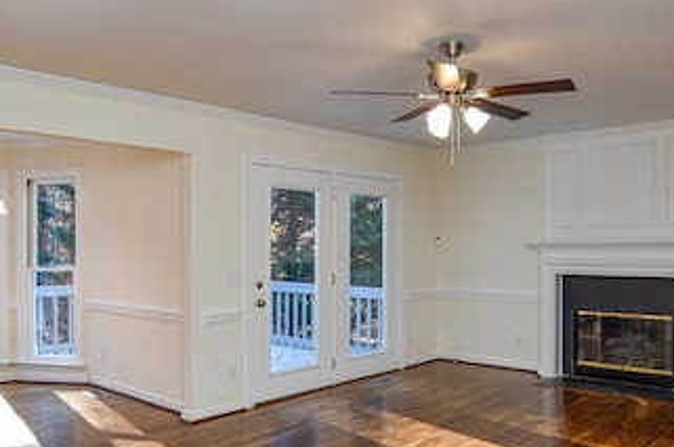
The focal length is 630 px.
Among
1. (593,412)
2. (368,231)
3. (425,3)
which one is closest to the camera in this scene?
(425,3)

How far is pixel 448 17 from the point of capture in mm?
2997

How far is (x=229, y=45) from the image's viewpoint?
358 cm

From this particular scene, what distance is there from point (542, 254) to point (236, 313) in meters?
3.05

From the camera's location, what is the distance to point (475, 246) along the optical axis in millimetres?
6894

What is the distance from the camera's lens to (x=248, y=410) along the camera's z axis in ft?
17.3

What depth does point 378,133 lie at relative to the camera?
6140mm

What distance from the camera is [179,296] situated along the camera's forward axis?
17.3ft

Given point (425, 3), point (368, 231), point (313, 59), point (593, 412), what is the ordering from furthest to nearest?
1. point (368, 231)
2. point (593, 412)
3. point (313, 59)
4. point (425, 3)

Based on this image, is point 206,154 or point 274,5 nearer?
point 274,5

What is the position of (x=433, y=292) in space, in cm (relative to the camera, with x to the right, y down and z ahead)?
(113, 80, 714)

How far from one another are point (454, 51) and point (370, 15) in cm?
61

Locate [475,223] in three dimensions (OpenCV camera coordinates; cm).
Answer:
(156, 0, 688)

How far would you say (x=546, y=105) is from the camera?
190 inches

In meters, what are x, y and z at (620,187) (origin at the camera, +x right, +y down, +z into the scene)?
(2.67, -0.33, 5.65)

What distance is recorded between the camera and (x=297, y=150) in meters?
5.80

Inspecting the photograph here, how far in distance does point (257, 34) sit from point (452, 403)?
133 inches

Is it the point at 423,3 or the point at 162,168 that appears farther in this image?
the point at 162,168

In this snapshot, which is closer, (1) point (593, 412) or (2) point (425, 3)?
(2) point (425, 3)

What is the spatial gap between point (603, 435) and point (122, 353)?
165 inches

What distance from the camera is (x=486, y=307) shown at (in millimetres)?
6792

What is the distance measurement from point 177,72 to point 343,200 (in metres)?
2.35

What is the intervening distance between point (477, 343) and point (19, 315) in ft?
15.3
